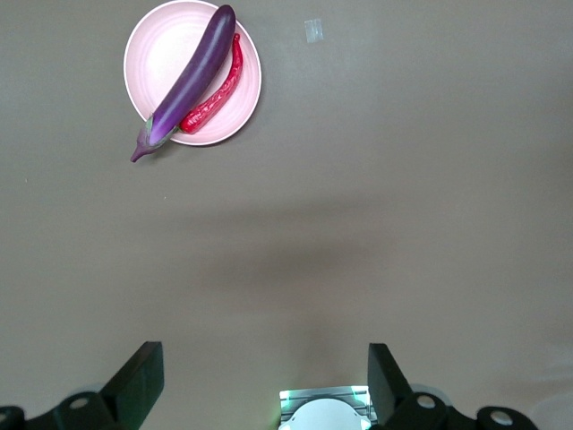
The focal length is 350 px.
Operator: Say whether the arm needs to shift left or right to align with the red chili pepper. Answer in JSON.
Robot: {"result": "left"}
Operator: Say whether the arm needs to shift left or right to align with the eggplant. Answer in JSON.
Robot: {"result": "left"}
Operator: What is the forward (approach-axis) distance from the jaw tips to the eggplant? Give it in millimetres. Answer in JSON.
Robot: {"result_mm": 329}
Operator: How far does the hand have to reach forward to get level with the red chili pepper? Give it in millimetres. Answer in JSON.
Robot: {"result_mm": 368}
